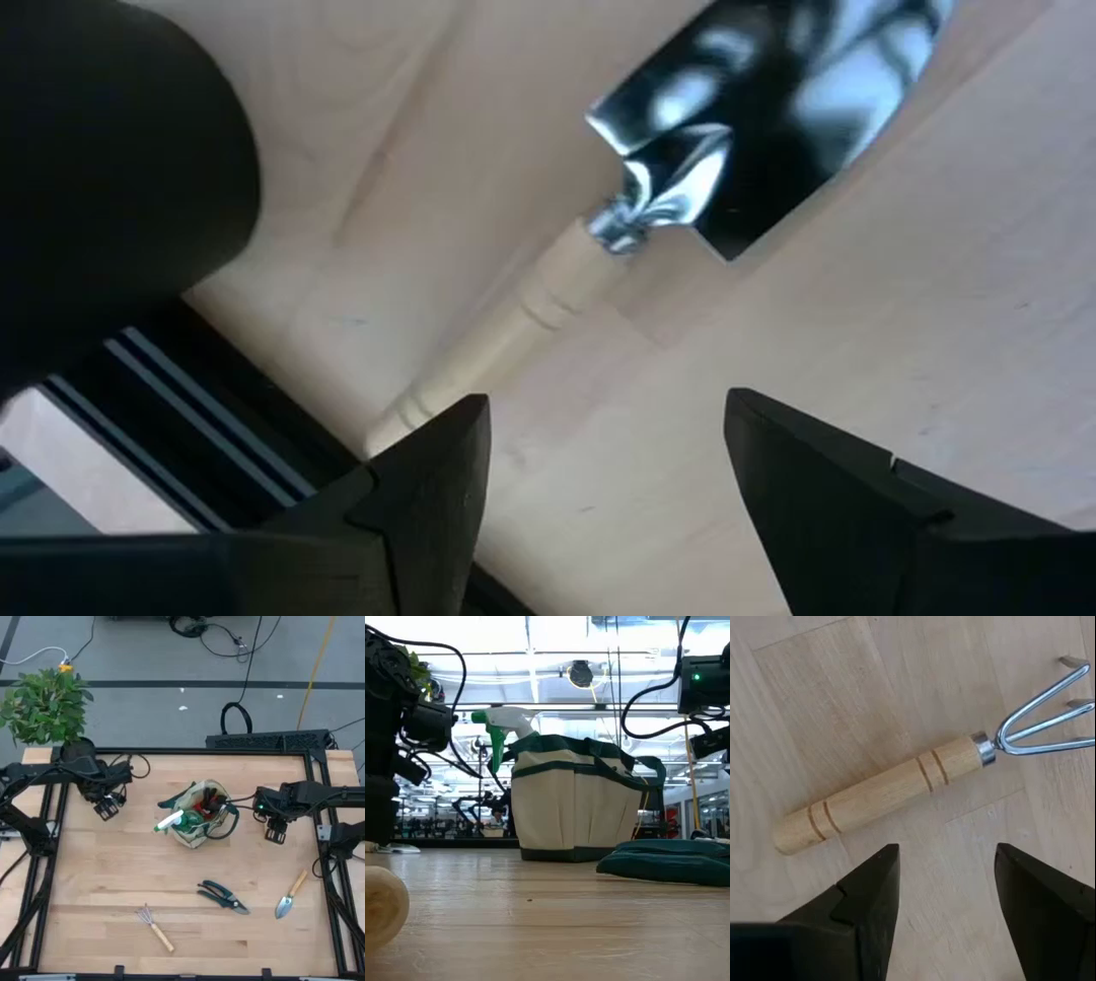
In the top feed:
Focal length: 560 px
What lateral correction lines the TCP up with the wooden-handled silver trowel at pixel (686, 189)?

Something like 1.7 centimeters to the right.

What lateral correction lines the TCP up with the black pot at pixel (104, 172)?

Something like 10.8 centimeters to the left.

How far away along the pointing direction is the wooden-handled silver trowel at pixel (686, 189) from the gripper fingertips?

2.0 centimeters along the approach axis.

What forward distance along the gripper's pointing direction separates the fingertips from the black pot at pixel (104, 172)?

2.6 centimeters in the pointing direction.

